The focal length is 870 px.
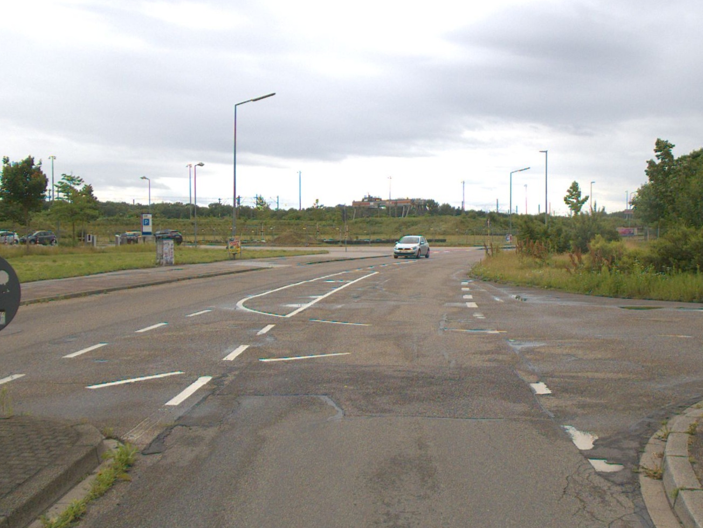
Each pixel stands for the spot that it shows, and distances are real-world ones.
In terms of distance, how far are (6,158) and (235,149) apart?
16137 mm

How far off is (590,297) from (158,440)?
18.8m

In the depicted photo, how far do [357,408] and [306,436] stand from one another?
1066mm

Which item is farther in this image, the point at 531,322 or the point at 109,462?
the point at 531,322

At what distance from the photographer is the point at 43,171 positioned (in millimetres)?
55421

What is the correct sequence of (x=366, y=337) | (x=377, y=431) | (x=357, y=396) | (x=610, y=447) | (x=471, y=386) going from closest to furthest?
(x=610, y=447) < (x=377, y=431) < (x=357, y=396) < (x=471, y=386) < (x=366, y=337)

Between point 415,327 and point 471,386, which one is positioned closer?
point 471,386

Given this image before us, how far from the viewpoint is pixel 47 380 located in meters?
9.75

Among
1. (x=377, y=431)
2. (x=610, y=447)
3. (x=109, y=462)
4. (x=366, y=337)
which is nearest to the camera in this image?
(x=109, y=462)

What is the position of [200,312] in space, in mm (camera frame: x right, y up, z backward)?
(-3152, -973, -18433)

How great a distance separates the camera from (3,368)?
10.6 m

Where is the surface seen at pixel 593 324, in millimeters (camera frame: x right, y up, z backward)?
(4530, -1073, -16202)

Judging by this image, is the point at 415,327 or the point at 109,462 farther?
the point at 415,327

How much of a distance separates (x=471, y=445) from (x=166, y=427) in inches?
103

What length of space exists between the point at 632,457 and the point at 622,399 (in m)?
2.44

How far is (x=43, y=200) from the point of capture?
5580 centimetres

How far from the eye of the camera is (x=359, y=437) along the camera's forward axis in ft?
22.9

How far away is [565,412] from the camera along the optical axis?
316 inches

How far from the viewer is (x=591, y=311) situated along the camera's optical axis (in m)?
19.1

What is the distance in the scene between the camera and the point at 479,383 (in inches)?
380

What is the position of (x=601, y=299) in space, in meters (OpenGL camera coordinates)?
(6.58, -0.91, -22.67)

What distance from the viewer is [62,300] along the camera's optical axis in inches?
820

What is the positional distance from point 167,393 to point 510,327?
8.11 m
